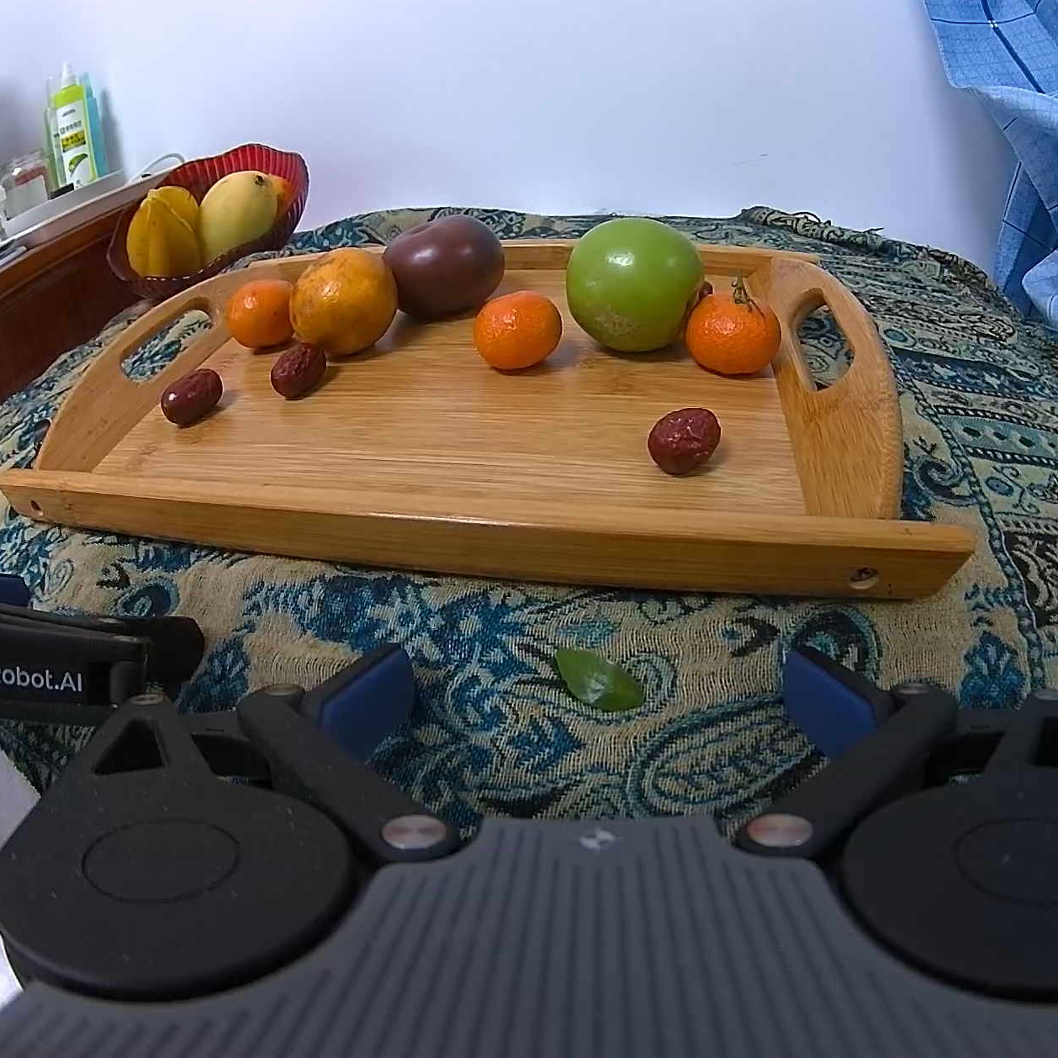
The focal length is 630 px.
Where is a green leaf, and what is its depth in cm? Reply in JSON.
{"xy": [600, 684], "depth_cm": 15.6}
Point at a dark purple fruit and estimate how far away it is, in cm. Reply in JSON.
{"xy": [446, 262], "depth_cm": 28.6}
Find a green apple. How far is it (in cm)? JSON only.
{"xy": [632, 273], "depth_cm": 23.6}
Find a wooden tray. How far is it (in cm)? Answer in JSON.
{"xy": [431, 460], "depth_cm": 21.2}
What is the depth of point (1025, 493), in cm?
21.1
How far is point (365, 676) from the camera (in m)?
0.112
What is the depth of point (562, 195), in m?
0.644
